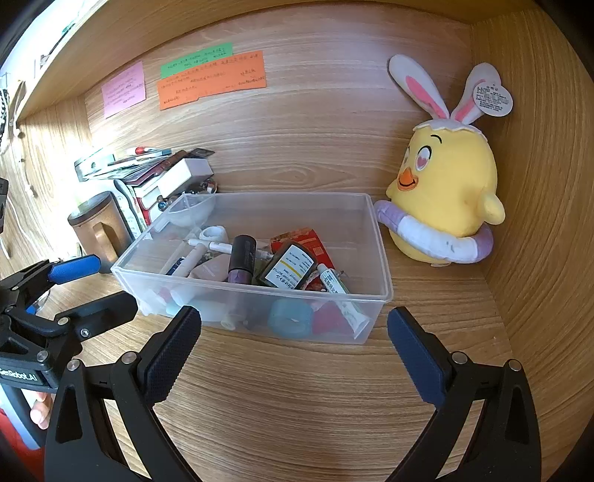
Q: How far is the surface at [369, 191] from where the picture was taken? No need to be exact. Reply in plain English.
A: It's roughly 354 mm from the lens.
Q: I want to know how far the surface at [437, 283] is from the camera. No need to be exact. Reply in plain English.
A: I'd estimate 234 mm.
Q: What's the z-distance of the surface at [196, 321] from the camera? No need to be exact. Reply in plain English.
A: 104 mm, roughly.
Q: Tell me whether the surface at [160, 181] is closer to the camera than the surface at [276, 242]. Return a boolean.
A: false
Q: I need the actual distance from the surface at [196, 321] to the surface at [160, 181], not the on-screen one. No need to be exact. Reply in plain English.
A: I get 311 mm.
Q: Report the depth value at the surface at [215, 115]. No need to be exact. Reply in plain English.
A: Approximately 317 mm.
